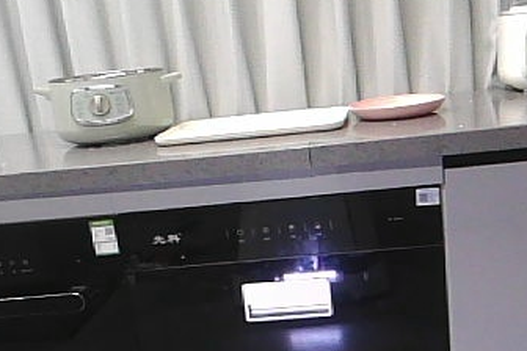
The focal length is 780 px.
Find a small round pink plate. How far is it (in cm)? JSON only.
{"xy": [413, 104], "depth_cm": 149.9}
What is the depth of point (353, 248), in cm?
139.9
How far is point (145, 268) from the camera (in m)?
1.435
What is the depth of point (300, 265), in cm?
141.7
